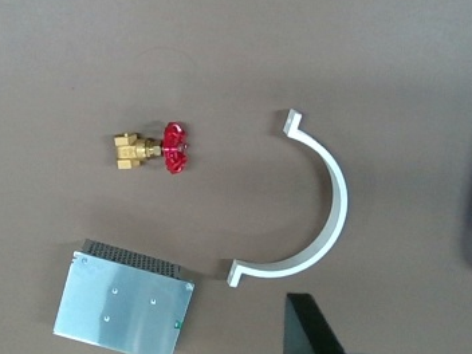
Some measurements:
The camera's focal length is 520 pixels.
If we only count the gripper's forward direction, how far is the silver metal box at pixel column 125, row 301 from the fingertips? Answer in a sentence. Moving straight along its axis, the tool tip reaches the level of the silver metal box at pixel column 125, row 301 after 36.7 cm.
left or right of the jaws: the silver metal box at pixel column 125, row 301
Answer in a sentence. Measured against the claw, the silver metal box at pixel column 125, row 301 lies left.
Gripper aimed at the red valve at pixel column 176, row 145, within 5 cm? Yep.
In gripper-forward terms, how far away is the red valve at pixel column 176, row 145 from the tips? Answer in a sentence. The forward distance from the fingertips along the gripper's axis to the red valve at pixel column 176, row 145 is 35.4 cm.
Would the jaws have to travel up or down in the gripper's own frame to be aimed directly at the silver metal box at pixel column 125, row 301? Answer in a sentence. For pointing at the silver metal box at pixel column 125, row 301, the required vertical shift in gripper coordinates is down.
